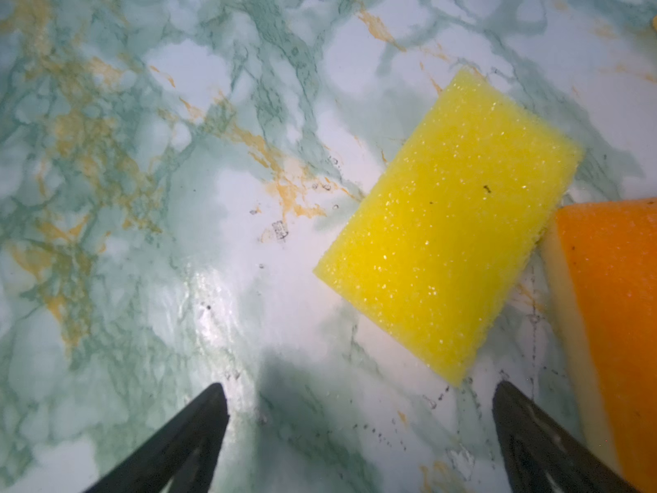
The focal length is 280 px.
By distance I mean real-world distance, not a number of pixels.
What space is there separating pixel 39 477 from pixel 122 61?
18.4 cm

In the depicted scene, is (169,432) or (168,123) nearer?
(169,432)

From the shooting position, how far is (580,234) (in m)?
0.115

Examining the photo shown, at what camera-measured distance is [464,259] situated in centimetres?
11.0

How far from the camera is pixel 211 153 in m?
0.147

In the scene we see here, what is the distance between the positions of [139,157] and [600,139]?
0.250 m

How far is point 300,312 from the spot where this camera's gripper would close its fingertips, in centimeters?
4.4

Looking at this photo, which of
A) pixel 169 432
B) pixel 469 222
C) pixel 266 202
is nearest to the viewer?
pixel 169 432

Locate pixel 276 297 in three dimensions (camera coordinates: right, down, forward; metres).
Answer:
(-0.023, 0.022, 0.130)

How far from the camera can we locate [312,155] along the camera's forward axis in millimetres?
146

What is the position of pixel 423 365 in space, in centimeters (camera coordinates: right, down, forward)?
(4.3, 4.9, 12.2)

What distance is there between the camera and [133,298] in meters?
0.132

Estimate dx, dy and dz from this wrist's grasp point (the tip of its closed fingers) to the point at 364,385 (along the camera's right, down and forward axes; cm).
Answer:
(0.8, 0.7, 2.5)

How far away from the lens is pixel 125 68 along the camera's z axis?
0.160 meters

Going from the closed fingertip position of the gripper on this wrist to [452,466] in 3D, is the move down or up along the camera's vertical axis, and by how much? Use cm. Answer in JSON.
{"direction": "down", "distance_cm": 3.6}

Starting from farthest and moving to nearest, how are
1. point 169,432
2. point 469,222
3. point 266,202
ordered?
point 266,202, point 469,222, point 169,432

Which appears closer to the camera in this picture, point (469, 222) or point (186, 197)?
point (469, 222)

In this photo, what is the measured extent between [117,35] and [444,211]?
20.2 centimetres

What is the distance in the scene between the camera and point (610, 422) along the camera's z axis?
0.100 m

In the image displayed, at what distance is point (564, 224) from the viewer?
0.383 ft

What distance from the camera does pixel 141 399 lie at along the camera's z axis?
12.2cm

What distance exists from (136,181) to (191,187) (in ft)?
0.089

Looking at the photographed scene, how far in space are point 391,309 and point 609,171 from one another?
0.147 meters

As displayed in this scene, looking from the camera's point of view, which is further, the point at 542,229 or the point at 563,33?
the point at 563,33

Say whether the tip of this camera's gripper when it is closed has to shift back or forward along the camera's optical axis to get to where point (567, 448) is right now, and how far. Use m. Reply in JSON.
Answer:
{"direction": "back", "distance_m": 0.035}

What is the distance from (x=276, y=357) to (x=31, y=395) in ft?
0.325

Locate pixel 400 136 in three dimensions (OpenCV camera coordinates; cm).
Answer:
(4.0, -5.6, 14.7)
